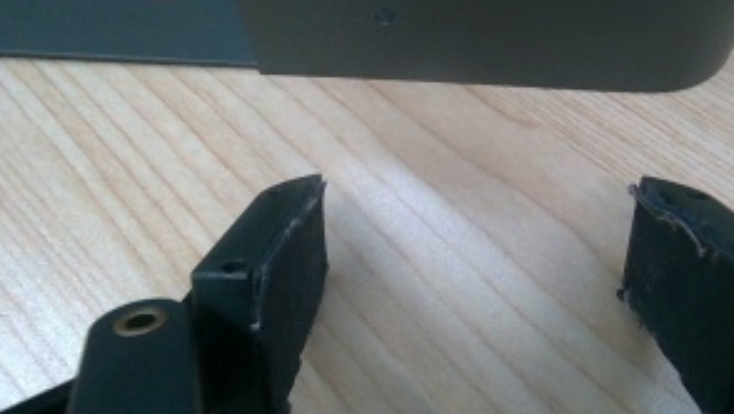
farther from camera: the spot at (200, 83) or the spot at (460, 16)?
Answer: The spot at (200, 83).
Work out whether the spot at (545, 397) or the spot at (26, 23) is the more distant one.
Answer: The spot at (26, 23).
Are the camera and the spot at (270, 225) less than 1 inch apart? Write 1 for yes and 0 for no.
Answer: 0
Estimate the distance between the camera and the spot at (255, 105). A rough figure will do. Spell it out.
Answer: Five inches.
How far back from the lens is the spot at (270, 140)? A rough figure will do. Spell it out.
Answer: Five inches.
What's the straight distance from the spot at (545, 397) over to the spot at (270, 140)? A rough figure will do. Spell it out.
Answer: Three inches.
